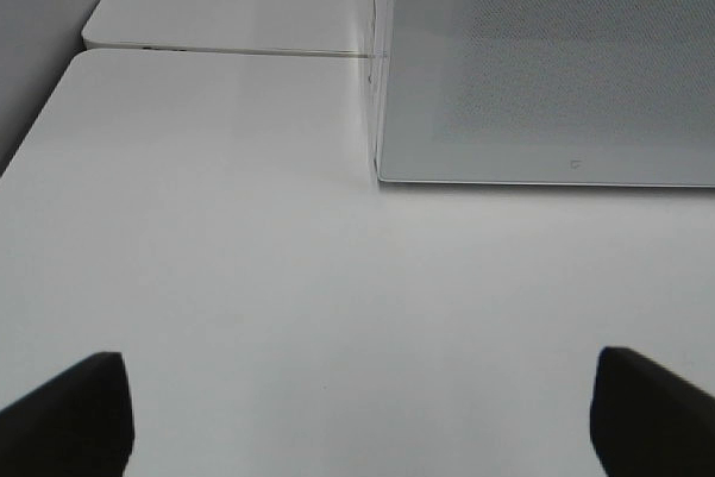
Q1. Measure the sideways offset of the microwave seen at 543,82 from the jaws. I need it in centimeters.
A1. Right 13.6 centimeters

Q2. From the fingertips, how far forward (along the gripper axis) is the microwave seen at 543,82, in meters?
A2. 0.346 meters

